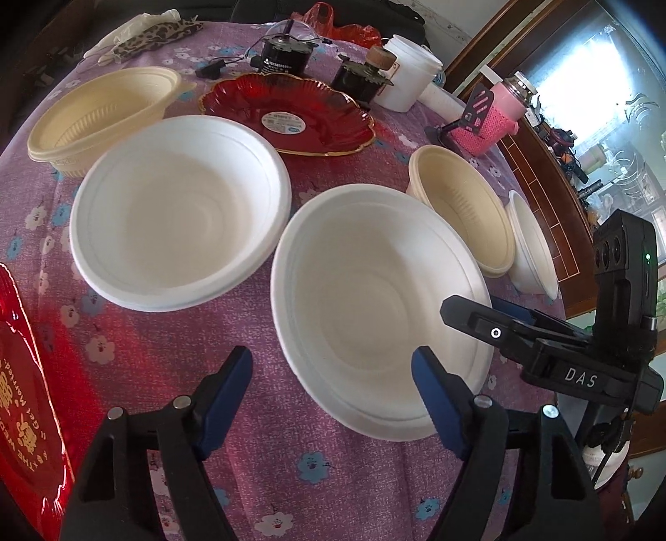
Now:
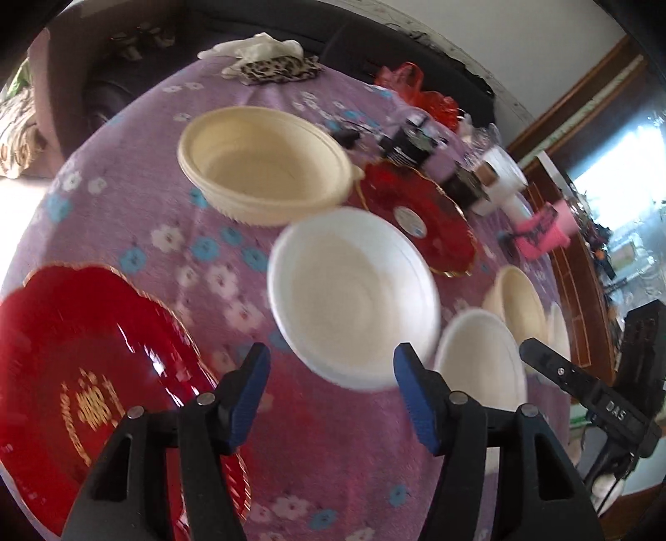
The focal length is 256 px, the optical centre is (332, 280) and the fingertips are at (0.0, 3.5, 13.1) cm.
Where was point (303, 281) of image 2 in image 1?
[133, 211]
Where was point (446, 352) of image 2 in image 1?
[290, 238]
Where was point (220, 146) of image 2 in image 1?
[77, 123]
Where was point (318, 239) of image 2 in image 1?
[137, 161]
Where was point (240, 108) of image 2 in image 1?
[88, 83]
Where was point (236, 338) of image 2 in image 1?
[80, 289]
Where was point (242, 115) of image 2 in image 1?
[94, 87]
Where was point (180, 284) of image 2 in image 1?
[42, 254]
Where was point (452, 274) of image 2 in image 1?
[333, 154]
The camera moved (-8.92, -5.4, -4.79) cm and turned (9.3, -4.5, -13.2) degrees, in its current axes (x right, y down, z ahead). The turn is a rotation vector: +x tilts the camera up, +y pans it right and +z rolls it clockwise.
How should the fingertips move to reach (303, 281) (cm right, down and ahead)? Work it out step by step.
Same point in image 1: (133, 211)
Lens distortion: too large to triangulate
Depth ≈ 19.4 cm
Right of the camera = (x - centre x) · depth / focal length = (303 - 332) · 19.4 / 256 = -2.2 cm
Down from the camera = (y - centre y) · depth / focal length = (281 - 280) · 19.4 / 256 = 0.1 cm
Offset = (right, down, depth) - fingertips = (-2.2, 0.1, 19.4) - (0.0, 3.5, 13.1) = (-2.2, -3.4, 6.3) cm
Between the fingers? no
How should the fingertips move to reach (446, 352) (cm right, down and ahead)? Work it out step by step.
Same point in image 1: (290, 238)
Lens distortion: too large to triangulate
Depth ≈ 17.3 cm
Right of the camera ≈ 8.5 cm
Down from the camera ≈ 5.4 cm
Offset = (right, down, depth) - fingertips = (8.5, 5.4, 17.3) - (0.0, 3.5, 13.1) = (8.5, 1.9, 4.2) cm
Between the fingers? no
